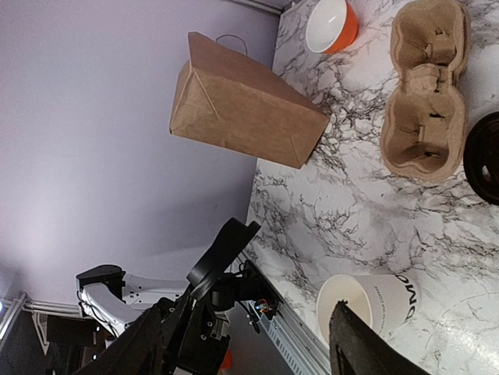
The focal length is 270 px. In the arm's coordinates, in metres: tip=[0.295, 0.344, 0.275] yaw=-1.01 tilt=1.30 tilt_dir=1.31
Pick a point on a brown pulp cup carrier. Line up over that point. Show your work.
Brown pulp cup carrier: at (423, 132)
Where the gripper would land: (483, 265)
Offset right in the picture ≈ -0.035 m
Offset up in the picture ≈ 0.161 m
Picture right, in the arm's axes = (cos(yaw), sin(yaw)) = (cos(-1.01), sin(-1.01)) = (0.532, -0.847)
Picture up, in the arm's axes = (-sin(yaw), cos(yaw)) = (0.847, 0.532)
Move = offset right × picture right + offset up × picture up = -0.035 × (0.532, -0.847) + 0.161 × (0.847, 0.532) = (0.118, 0.115) m
Goal = tip + move = (0.295, 0.344) + (0.118, 0.115) = (0.413, 0.459) m
Length of the move = √(0.118² + 0.115²) = 0.165 m
Lined up before moving (within 0.02 m)? 0.165 ≥ 0.02, so no
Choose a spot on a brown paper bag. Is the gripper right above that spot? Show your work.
Brown paper bag: at (232, 105)
Where the gripper would land: (483, 265)
Offset right in the picture ≈ -0.228 m
Offset up in the picture ≈ 0.269 m
Picture right, in the arm's axes = (cos(yaw), sin(yaw)) = (cos(-1.01), sin(-1.01)) = (0.532, -0.847)
Picture up, in the arm's axes = (-sin(yaw), cos(yaw)) = (0.847, 0.532)
Move = offset right × picture right + offset up × picture up = -0.228 × (0.532, -0.847) + 0.269 × (0.847, 0.532) = (0.107, 0.336) m
Goal = tip + move = (0.295, 0.344) + (0.107, 0.336) = (0.402, 0.680) m
Length of the move = √(0.107² + 0.336²) = 0.353 m
Lined up (within 0.02 m)? 0.353 ≥ 0.02, so no
